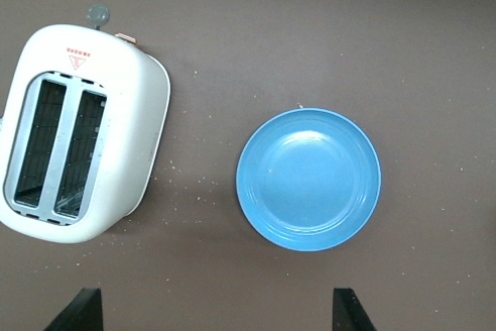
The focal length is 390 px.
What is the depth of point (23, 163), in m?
0.40
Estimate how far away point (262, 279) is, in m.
0.57
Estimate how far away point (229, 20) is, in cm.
54.3
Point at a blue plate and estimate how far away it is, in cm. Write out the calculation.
Location: (307, 179)
Edge pixels: (236, 179), (380, 179)
Size in the image = 380 - 236 = 144 px
Real size ~ 19.9 cm
Depth = focal length * real size / size in the image = 390 * 19.9 / 144 = 53.9 cm
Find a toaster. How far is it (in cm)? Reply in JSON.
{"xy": [75, 136], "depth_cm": 40.3}
